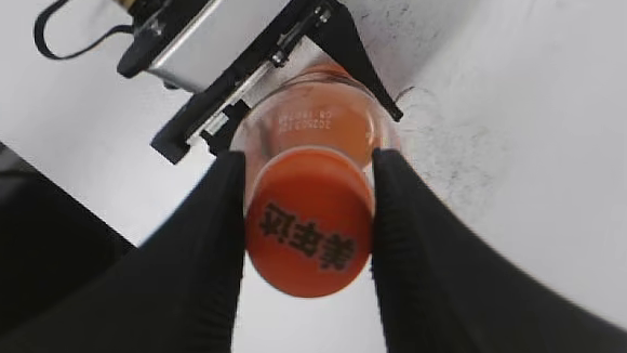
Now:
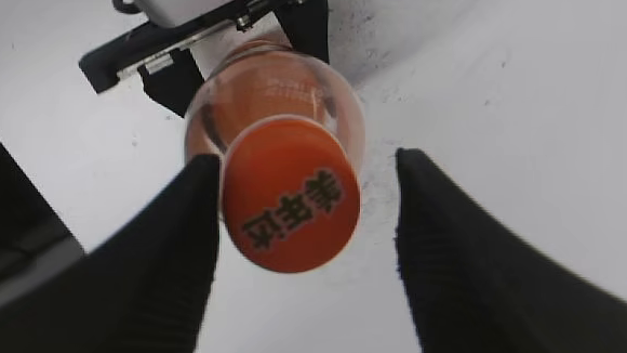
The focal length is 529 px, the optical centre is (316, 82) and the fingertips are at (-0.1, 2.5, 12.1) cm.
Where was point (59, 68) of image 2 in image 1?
[142, 156]
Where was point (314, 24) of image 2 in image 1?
[344, 37]
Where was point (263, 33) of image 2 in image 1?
[313, 58]
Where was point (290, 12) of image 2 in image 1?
[318, 34]
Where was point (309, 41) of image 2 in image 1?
[345, 55]
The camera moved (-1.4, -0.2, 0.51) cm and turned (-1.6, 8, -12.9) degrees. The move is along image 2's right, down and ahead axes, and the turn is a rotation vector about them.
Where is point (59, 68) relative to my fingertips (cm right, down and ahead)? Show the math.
Match in image 1: (142, 156)
Lens distortion: too large to triangulate
Depth by eye ≈ 33.3 cm
Right of the camera ≈ -16.0 cm
Down from the camera ≈ -0.8 cm
From the fingertips = (right, down, depth) − fingertips = (-16.0, -0.8, 33.3) − (-0.1, 2.5, 12.1) = (-15.9, -3.3, 21.2) cm
Would the fingertips close on that exact spot? no
